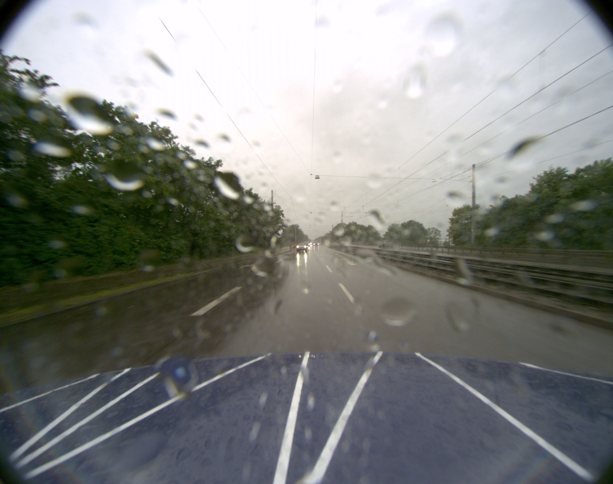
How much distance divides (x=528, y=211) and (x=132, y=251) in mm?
34642

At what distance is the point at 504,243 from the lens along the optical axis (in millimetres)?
25499

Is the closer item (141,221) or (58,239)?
(58,239)

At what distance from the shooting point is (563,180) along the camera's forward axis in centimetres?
2221

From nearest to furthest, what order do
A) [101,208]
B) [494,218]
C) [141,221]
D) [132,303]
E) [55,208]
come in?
[132,303] < [55,208] < [101,208] < [141,221] < [494,218]

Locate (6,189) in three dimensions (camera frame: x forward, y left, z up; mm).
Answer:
(6725, 9411, 1709)

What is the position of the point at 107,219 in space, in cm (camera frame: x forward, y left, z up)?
(1098, 1022, 125)

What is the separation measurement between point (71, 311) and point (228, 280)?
633 inches

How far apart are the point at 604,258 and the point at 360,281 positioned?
21.3m

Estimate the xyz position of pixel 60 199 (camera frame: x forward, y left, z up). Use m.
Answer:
(8.92, 10.24, 1.85)

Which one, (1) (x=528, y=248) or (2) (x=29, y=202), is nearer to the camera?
(2) (x=29, y=202)

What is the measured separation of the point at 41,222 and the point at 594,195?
35.8 metres

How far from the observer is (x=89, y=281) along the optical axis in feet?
31.5

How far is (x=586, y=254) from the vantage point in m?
18.0

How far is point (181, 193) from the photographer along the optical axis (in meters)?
16.2

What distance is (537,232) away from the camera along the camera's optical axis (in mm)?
22089

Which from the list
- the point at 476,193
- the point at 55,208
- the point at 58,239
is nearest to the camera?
the point at 55,208

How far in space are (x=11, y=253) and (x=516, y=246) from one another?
37807mm

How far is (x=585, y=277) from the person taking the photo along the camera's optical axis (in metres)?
8.02

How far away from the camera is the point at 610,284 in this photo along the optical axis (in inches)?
283

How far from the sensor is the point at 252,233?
1284 inches

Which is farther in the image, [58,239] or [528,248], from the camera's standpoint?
[528,248]

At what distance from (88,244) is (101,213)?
1.64m
